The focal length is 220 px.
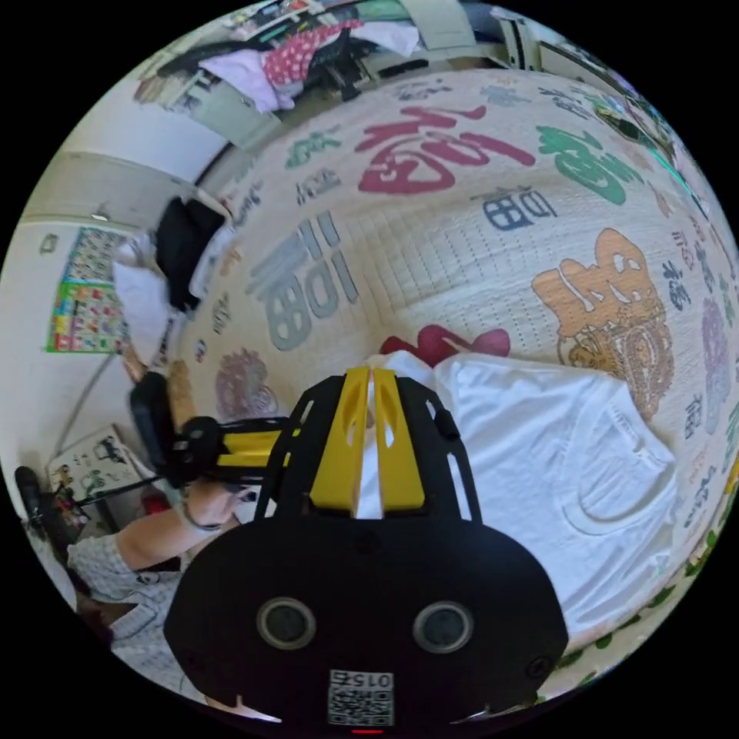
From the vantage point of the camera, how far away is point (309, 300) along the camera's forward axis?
0.758 ft

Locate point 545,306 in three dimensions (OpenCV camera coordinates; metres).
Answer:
(0.147, -0.058, 0.140)

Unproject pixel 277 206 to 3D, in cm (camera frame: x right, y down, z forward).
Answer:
(-14.0, -25.4, 24.9)

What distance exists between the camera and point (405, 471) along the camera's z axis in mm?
67

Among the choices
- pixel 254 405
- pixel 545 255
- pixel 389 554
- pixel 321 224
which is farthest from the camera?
pixel 254 405

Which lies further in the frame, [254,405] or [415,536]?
[254,405]

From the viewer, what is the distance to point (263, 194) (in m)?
0.264

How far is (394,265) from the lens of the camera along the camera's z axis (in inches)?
7.35

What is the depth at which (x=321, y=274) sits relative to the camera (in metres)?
0.222

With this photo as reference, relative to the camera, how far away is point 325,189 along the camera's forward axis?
217 millimetres

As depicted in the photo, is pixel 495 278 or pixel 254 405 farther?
pixel 254 405

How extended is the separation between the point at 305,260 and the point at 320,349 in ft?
0.365

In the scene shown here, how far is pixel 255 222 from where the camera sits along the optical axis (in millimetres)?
270

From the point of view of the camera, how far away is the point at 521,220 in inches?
5.29

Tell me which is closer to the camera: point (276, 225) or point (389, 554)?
point (389, 554)

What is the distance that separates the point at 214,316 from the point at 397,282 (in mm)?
337

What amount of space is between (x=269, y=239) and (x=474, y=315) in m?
0.288

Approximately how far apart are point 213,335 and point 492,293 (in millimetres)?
421

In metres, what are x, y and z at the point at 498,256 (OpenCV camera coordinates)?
(0.111, -0.103, 0.151)

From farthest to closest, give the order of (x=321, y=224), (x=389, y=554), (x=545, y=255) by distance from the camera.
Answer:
(x=321, y=224) > (x=545, y=255) > (x=389, y=554)

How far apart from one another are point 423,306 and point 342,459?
153 millimetres

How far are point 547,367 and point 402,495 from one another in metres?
0.166

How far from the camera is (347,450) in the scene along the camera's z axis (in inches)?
2.90
